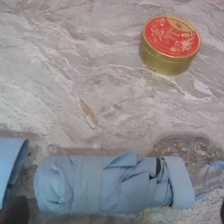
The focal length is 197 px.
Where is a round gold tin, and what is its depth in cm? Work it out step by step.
Pixel: (169, 44)
Edges: (141, 37), (197, 52)
Apparent span = √((197 - 141)² + (52 - 37)²) = 58 px
Actual span ≈ 9.1 cm
Depth = focal length · actual span / apparent span = 197 · 9.1 / 58 = 30.9 cm
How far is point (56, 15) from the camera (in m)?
0.38
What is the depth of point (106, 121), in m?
0.27
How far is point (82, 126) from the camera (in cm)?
26.5
